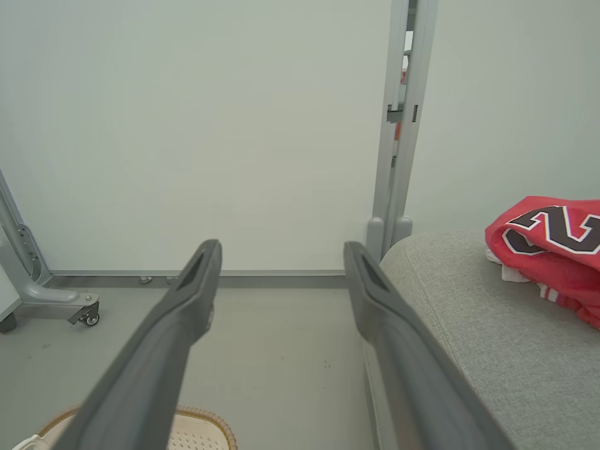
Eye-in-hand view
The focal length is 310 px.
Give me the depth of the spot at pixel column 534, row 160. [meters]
roughly 0.687 meters
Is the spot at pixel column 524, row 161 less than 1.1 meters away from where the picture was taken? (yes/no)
yes
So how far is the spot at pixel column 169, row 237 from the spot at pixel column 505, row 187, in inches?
roughly 31.9 inches
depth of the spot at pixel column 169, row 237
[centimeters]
roughly 77.0 centimeters
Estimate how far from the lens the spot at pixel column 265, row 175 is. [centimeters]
roughly 70.0 centimeters
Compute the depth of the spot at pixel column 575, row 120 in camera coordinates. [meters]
roughly 0.649 meters
